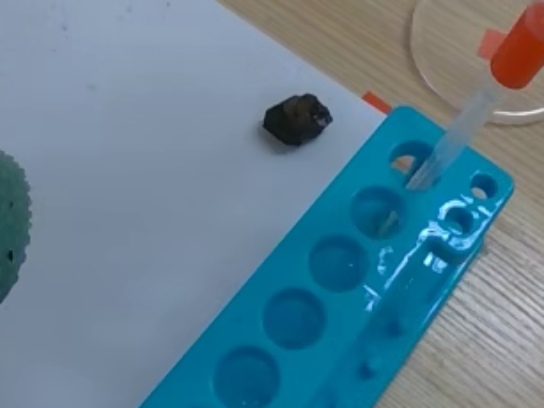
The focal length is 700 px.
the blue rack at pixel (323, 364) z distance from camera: 0.206 metres
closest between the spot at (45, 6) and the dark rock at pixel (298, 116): the dark rock at pixel (298, 116)
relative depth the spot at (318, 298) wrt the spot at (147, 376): -0.063 metres
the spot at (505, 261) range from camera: 0.294 metres
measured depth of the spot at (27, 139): 0.317 metres
